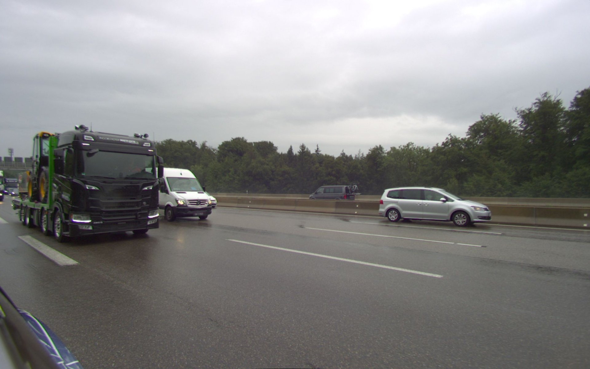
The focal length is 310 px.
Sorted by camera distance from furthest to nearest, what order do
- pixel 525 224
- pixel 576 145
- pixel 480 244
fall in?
pixel 576 145
pixel 525 224
pixel 480 244

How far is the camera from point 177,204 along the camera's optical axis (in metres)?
14.2

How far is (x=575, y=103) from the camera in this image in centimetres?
5719

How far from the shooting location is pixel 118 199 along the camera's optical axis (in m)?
9.01

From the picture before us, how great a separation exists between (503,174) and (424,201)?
2293 inches

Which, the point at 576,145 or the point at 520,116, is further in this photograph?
the point at 520,116

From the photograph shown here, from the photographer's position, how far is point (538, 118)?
6124 cm

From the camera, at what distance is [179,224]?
14190 mm

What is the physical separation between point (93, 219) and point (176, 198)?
5766 millimetres

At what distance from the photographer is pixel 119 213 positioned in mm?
9045

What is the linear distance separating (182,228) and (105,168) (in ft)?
11.0

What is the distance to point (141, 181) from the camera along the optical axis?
971cm

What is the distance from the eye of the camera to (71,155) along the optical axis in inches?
330

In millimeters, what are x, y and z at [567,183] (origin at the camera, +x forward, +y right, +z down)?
(49909, 45054, -48)

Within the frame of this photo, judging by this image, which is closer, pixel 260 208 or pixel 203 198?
pixel 203 198

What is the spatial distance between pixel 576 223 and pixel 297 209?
15084mm

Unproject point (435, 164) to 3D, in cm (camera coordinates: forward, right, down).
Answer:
(6978, 3303, -414)

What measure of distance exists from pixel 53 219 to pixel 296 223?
340 inches

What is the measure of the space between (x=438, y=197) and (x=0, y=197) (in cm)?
5188

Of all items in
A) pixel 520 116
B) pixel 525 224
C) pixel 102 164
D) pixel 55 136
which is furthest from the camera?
pixel 520 116

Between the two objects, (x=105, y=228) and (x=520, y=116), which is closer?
(x=105, y=228)

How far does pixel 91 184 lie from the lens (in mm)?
8529

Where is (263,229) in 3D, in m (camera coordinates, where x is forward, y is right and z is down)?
(11.44, -1.00, 1.67)
